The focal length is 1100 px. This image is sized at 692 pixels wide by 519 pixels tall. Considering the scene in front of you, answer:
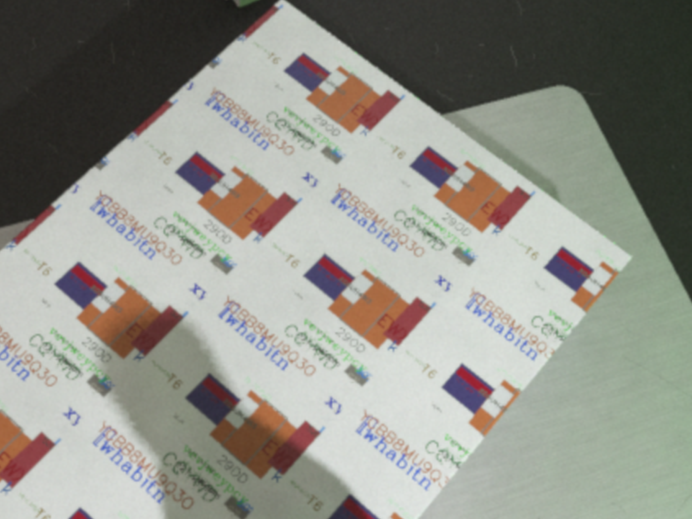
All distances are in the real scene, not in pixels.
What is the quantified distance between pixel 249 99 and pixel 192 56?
92 mm

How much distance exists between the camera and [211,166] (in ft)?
1.562

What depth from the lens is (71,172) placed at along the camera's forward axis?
1.743 feet

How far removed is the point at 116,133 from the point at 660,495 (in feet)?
1.012

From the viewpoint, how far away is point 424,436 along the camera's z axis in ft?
1.430

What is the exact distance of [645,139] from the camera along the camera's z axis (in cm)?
58.8

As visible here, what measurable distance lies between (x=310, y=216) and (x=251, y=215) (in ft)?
0.083

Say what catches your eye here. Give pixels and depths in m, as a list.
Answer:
- box (229,367): 0.436 m

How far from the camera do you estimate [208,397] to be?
0.430 meters

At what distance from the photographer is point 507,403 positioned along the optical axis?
0.447 m

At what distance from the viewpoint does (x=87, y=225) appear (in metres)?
0.455

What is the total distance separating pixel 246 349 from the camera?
0.441 metres

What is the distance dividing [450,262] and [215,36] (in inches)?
7.71

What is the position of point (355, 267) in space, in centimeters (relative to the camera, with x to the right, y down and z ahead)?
(0.4, 0.4, 46.5)

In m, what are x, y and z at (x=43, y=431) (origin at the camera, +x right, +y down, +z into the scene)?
(-0.117, 0.066, 0.413)
